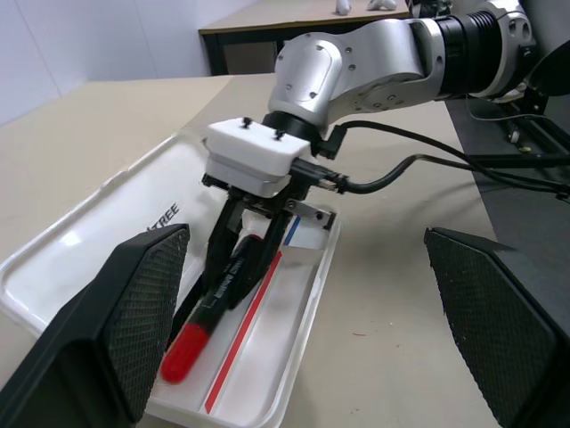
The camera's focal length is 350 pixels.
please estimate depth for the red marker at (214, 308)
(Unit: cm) Close to 22.8 centimetres.
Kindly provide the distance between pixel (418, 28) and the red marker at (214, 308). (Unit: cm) Roughly 23.5 centimetres.
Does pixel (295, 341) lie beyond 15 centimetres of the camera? Yes
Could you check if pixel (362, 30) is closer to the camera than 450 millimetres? Yes
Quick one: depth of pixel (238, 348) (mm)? 229 millimetres.
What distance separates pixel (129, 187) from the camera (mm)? It's roughly 257 millimetres from the lens.
